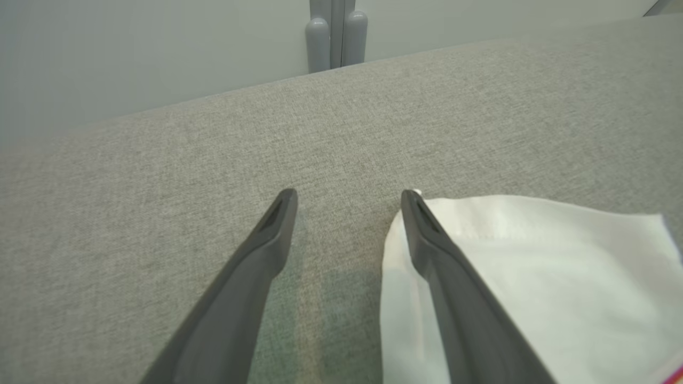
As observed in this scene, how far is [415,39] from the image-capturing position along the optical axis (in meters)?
0.50

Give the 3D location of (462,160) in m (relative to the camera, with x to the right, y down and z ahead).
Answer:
(0.067, -0.013, 0.142)

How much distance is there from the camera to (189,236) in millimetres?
117

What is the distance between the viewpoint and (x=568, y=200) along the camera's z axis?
132 millimetres

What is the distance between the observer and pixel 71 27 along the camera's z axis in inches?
12.36

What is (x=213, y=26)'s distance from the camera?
14.73 inches

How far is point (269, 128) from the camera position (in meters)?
0.15

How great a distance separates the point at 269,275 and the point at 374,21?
1.606 feet

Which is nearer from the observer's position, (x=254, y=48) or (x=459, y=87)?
(x=459, y=87)

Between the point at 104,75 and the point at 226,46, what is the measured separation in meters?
0.18

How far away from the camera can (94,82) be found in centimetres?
37.4

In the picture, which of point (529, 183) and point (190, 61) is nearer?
point (529, 183)

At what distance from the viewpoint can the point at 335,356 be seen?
0.318ft

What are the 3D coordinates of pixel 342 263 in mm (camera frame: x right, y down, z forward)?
(1, 35, 113)

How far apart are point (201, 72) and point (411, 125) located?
41.5 centimetres

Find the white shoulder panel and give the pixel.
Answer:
[533, 256]

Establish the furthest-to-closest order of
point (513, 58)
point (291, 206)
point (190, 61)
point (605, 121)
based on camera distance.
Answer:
point (190, 61)
point (513, 58)
point (605, 121)
point (291, 206)

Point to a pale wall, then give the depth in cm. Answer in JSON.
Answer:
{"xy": [134, 53], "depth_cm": 36.9}

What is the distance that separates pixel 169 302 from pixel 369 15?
0.49 metres
